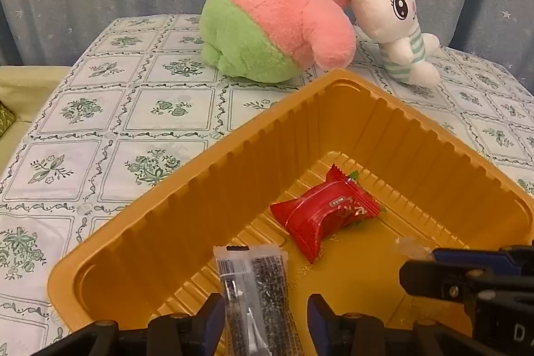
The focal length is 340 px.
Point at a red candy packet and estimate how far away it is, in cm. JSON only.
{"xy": [324, 213], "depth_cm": 21.8}
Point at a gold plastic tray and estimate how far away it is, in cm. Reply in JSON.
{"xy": [168, 204], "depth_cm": 17.7}
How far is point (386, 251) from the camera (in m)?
0.243
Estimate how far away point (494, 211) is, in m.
0.227
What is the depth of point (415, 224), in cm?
26.1
